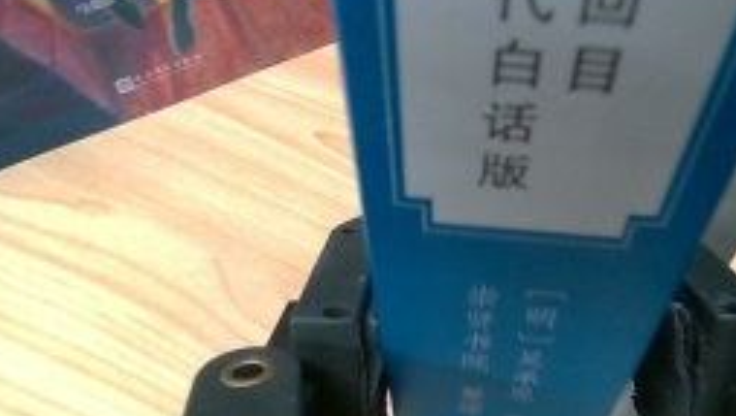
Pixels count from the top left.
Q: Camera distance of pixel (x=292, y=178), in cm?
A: around 22.1 centimeters
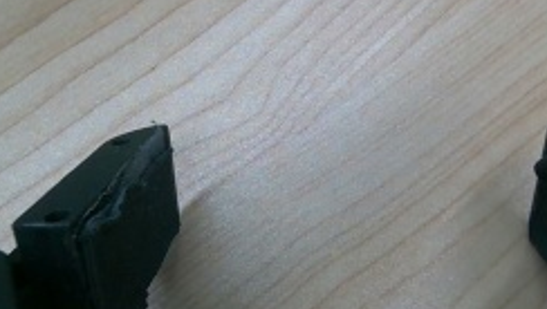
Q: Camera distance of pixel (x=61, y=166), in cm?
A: around 11.2 centimeters
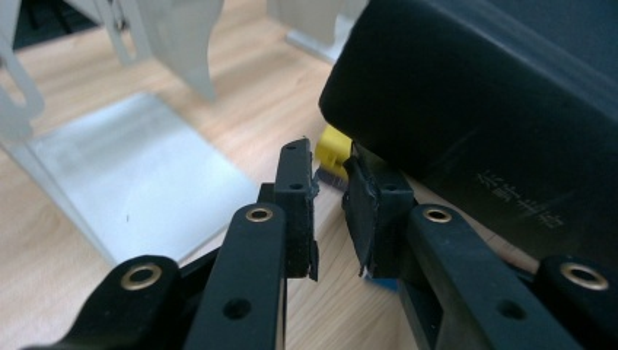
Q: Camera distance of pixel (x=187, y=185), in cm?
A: around 19.1 centimeters
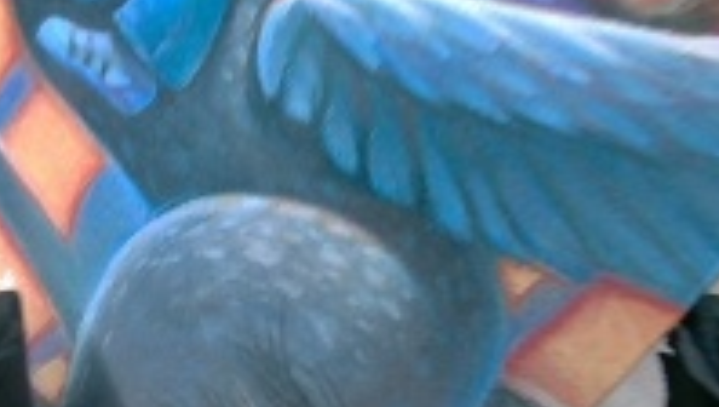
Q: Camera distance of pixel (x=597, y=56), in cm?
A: around 12.0 centimeters
